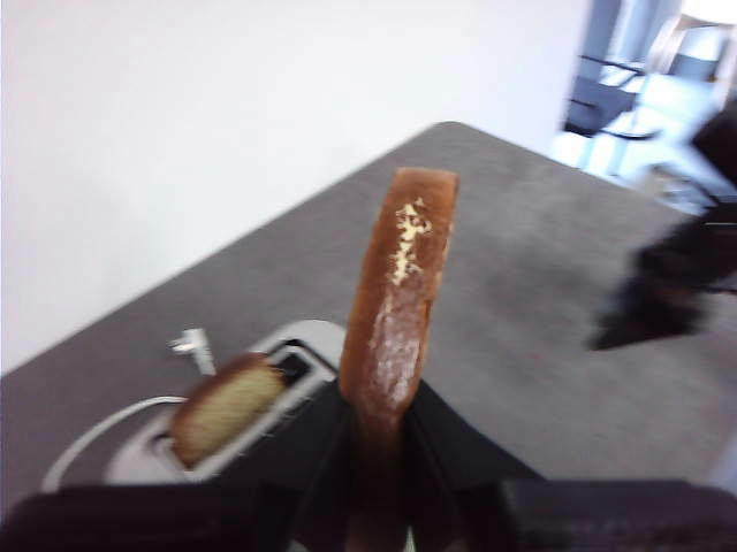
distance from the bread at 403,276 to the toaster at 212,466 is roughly 40.4 cm
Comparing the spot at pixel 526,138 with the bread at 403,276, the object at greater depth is the spot at pixel 526,138.
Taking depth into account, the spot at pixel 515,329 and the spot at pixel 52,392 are 65.3 cm apart.
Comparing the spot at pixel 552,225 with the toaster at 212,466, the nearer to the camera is the toaster at 212,466.
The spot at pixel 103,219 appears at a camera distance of 73.0 cm.
